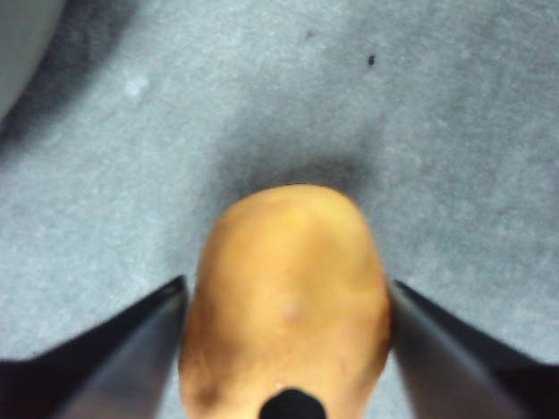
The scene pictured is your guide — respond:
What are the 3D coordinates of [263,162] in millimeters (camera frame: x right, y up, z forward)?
(-6, 18, 153)

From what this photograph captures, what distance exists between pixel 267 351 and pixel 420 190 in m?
0.092

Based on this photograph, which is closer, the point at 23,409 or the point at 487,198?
the point at 23,409

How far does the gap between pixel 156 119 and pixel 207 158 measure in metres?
0.024

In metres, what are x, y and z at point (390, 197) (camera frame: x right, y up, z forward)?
(0.042, 0.004, 0.153)

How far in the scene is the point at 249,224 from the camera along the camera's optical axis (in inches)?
4.18

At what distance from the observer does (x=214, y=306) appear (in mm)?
100

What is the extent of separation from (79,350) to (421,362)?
8.0 cm

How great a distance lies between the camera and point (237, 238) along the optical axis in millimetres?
105

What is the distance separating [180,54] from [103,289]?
9.5 centimetres

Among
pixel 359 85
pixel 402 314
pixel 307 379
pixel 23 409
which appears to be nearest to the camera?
pixel 23 409

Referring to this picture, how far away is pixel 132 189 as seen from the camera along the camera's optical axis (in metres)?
0.156

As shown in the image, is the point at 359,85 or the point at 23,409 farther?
the point at 359,85

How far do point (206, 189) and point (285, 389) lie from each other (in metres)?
0.088

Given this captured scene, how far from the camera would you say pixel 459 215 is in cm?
15.3

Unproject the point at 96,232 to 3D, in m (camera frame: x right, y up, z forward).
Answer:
(-0.071, -0.009, 0.158)

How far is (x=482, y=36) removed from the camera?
0.479 ft

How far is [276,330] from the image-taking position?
0.302 feet

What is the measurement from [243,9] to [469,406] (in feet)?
0.462

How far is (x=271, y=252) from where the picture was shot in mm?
100

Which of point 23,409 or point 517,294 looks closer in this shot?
point 23,409

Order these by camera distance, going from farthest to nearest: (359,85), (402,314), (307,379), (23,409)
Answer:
1. (359,85)
2. (402,314)
3. (307,379)
4. (23,409)

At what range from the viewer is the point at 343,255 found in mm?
104
